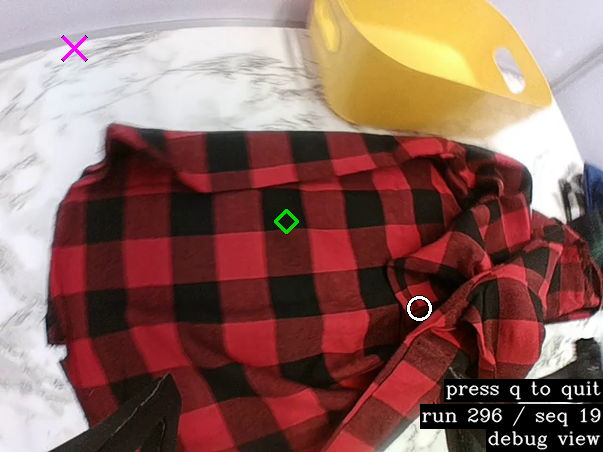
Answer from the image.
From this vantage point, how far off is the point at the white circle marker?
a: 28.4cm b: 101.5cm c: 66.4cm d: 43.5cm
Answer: a
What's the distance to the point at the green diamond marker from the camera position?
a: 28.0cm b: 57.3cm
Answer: a
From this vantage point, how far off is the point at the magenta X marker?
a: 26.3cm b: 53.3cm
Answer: a
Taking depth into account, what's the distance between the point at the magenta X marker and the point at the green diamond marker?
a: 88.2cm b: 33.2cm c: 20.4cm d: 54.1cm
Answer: b
